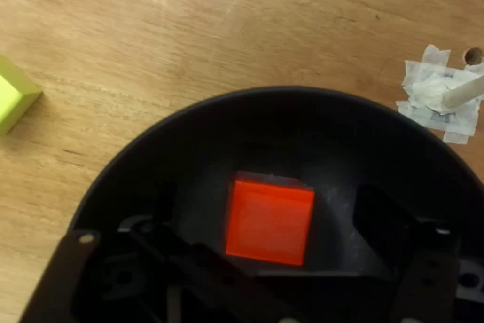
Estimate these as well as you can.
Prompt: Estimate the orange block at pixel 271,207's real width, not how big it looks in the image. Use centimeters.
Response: 3.7 cm.

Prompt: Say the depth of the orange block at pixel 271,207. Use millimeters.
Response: 159 mm.

